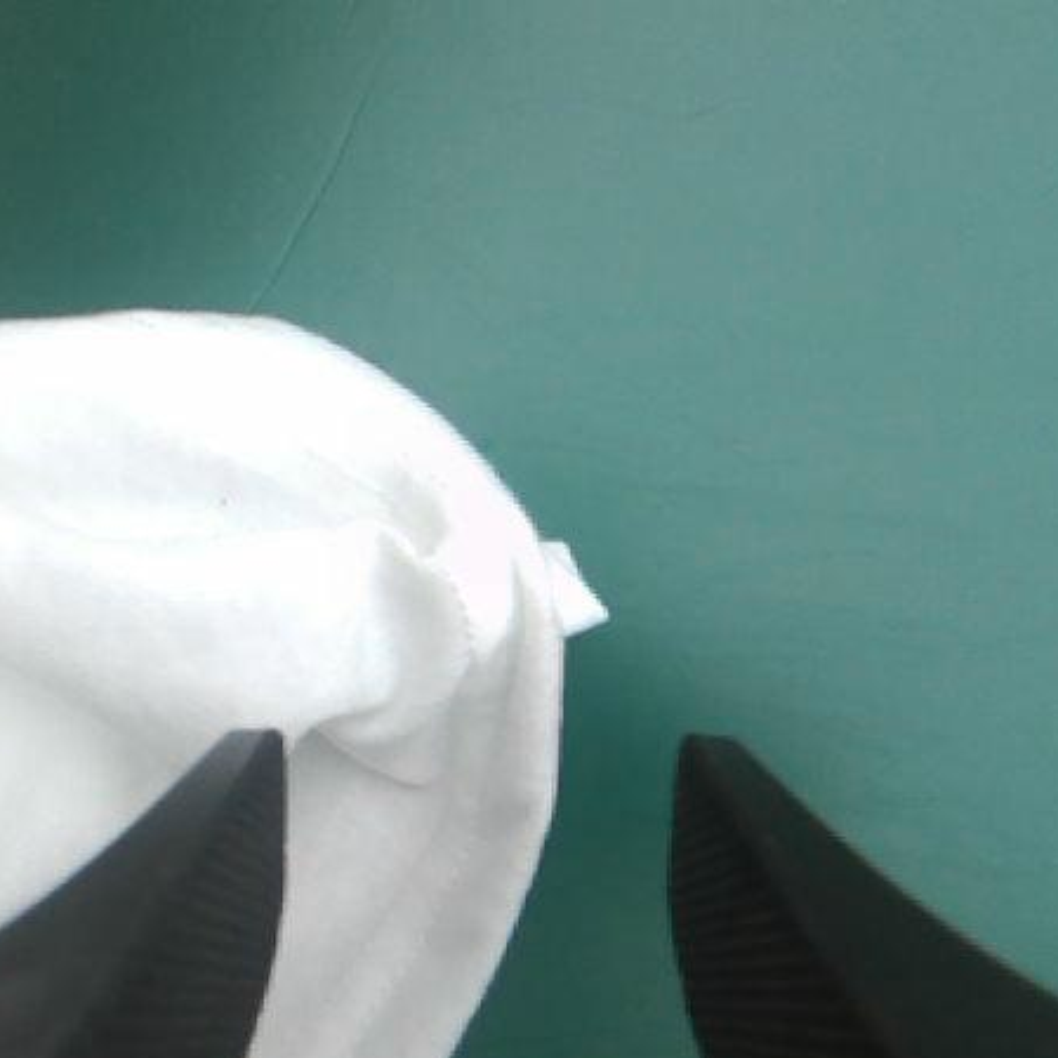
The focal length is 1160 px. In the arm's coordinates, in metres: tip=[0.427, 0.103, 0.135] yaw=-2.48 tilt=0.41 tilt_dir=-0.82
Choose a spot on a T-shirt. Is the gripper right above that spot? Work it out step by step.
T-shirt: pixel (69, 592)
Where the gripper would land: (485, 761)
Error right in the picture ≈ -0.049 m
Error up in the picture ≈ 0.022 m
Picture right, in the arm's axes = (cos(yaw), sin(yaw)) = (cos(-2.48), sin(-2.48)) = (-0.789, -0.614)
Picture up, in the arm's axes = (-sin(yaw), cos(yaw)) = (0.614, -0.789)
Move = error right × picture right + error up × picture up = -0.049 × (-0.789, -0.614) + 0.022 × (0.614, -0.789) = (0.052, 0.013) m
Goal = tip + move = (0.427, 0.103) + (0.052, 0.013) = (0.479, 0.116) m
Distance to move = √(0.052² + 0.013²) = 0.054 m
Lined up (within 0.02 m)? 0.054 ≥ 0.02, so no
